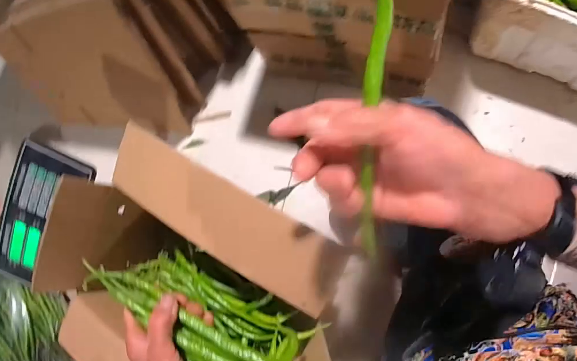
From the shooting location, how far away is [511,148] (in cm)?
66.5

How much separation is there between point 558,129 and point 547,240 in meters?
0.669

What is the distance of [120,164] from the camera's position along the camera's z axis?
459 mm

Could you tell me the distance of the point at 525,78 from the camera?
0.676 m

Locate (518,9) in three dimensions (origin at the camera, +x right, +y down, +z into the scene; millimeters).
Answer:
(404, -334, 498)

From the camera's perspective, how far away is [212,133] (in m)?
0.822

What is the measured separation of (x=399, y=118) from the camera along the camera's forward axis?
193 mm

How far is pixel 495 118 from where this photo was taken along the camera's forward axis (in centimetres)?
68.2

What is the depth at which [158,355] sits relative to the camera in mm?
265

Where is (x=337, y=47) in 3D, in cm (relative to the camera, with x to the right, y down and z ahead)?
(8.0, -24.0, 60.2)

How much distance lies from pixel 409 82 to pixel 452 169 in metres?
0.509

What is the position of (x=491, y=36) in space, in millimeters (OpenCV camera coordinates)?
(406, -315, 604)

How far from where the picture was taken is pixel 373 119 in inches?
7.80

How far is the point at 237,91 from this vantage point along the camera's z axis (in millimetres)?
819

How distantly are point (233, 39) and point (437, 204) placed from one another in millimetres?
731
